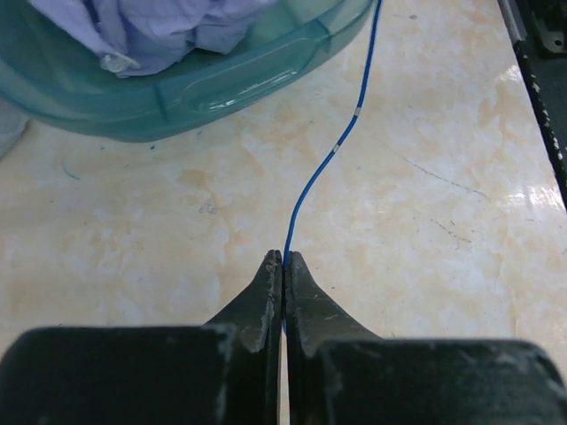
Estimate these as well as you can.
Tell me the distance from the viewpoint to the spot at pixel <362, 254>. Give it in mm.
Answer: 264 millimeters
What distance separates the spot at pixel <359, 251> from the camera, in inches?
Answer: 10.4 inches
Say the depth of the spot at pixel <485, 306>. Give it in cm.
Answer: 25.9 centimeters
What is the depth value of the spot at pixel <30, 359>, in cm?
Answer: 3.2 centimeters
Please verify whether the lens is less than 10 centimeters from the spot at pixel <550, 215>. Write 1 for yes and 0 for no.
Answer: 0
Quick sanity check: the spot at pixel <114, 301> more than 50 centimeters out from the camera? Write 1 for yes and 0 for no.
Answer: 0
